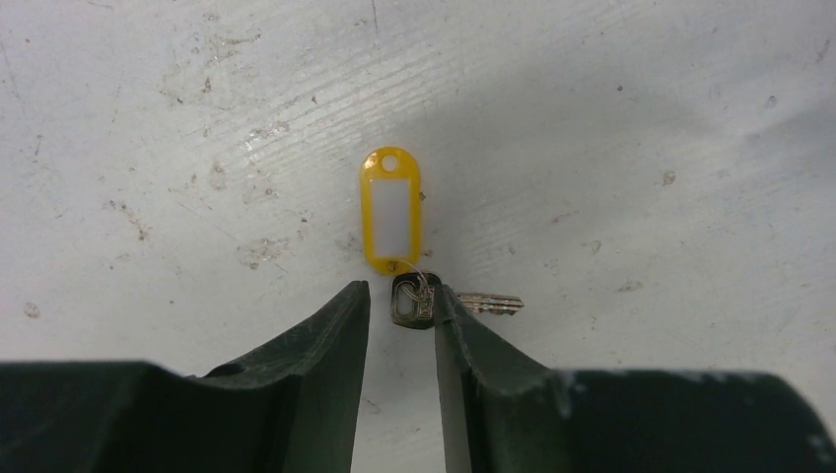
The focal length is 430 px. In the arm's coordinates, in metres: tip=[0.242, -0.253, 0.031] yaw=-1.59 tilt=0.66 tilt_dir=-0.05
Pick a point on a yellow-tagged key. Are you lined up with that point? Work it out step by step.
Yellow-tagged key: at (390, 174)
Spot straight below the gripper: (402, 273)
Error right in the image ≈ -0.005 m
Error up in the image ≈ 0.039 m
Image right, in the arm's axes = (cos(yaw), sin(yaw)) = (cos(-1.59), sin(-1.59)) = (-0.019, -1.000)
Image up, in the arm's axes = (-sin(yaw), cos(yaw)) = (1.000, -0.019)
Move = error right × image right + error up × image up = -0.005 × (-0.019, -1.000) + 0.039 × (1.000, -0.019) = (0.039, 0.004) m
New position = tip + move = (0.242, -0.253) + (0.039, 0.004) = (0.281, -0.249) m
Distance to move = √(0.039² + 0.004²) = 0.039 m
Lined up (within 0.02 m)? 0.039 ≥ 0.02, so no
